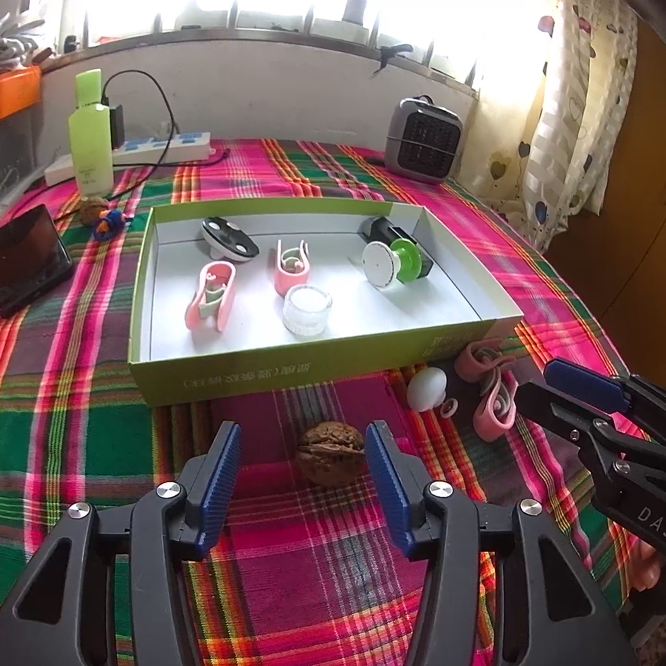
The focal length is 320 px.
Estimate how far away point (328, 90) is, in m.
0.467
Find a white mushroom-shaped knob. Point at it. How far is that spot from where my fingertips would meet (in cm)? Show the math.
Where the fingertips would meet: at (302, 430), depth ≈ 13.1 cm
White mushroom-shaped knob: at (427, 389), depth ≈ 15.1 cm
Forward = object depth - fingertip depth = 15.1 - 13.1 = 2.0 cm
Right of the fingertips ≈ 6.3 cm
Down from the fingertips ≈ -1.4 cm
Straight-line distance = √(forward² + right² + down²) = √(2.0² + 6.3² + (-1.4)²) = 6.8 cm
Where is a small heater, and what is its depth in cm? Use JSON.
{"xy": [423, 138], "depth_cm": 37.1}
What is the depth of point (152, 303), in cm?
18.1
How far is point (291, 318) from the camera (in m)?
0.177
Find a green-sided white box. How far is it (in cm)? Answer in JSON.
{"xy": [303, 374], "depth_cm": 15.4}
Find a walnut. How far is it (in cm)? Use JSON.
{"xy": [329, 457], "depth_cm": 12.2}
